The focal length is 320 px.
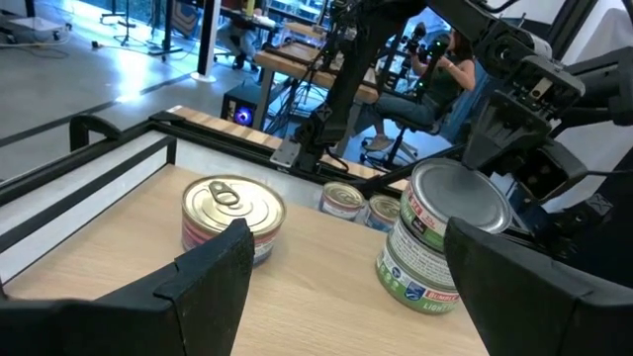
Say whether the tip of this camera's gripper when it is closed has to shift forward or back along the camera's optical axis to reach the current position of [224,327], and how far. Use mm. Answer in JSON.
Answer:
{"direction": "back", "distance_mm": 28}

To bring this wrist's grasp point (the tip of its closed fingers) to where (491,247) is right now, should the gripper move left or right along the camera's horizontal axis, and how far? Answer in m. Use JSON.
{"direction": "right", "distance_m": 0.034}

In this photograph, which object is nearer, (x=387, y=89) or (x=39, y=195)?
(x=39, y=195)

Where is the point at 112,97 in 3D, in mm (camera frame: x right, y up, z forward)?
(-1860, 752, 2843)

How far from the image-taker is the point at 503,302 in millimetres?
77

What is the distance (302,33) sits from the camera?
109.08 inches

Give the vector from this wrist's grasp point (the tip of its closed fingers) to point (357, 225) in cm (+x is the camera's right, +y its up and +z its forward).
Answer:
(3.4, -3.3, 26.6)

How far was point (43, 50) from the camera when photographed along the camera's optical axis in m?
3.323

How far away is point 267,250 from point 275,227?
25 millimetres

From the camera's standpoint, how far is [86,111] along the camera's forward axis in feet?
8.237

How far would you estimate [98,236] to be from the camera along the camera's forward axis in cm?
25.2

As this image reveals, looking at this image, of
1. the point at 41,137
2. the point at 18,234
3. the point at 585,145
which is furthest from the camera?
the point at 585,145

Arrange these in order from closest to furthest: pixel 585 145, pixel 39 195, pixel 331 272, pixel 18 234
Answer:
pixel 18 234, pixel 331 272, pixel 39 195, pixel 585 145

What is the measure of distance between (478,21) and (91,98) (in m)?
3.214

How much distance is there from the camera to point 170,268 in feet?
0.233

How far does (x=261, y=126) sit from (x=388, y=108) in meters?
1.002

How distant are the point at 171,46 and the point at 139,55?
0.657 m

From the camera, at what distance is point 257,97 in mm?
2457

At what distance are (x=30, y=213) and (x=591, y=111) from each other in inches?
27.38

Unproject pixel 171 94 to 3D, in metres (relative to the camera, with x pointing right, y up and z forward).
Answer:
(-1.527, 0.895, 3.280)

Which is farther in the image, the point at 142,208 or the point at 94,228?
the point at 142,208

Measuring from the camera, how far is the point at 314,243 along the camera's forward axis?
0.323 meters

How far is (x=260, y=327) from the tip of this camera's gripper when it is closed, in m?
0.152

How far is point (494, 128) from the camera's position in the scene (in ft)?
0.945

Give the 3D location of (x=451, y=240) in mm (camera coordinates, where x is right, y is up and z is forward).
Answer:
(42, -19, 101)

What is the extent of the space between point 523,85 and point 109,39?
5.198 m

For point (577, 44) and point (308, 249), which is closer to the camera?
point (308, 249)
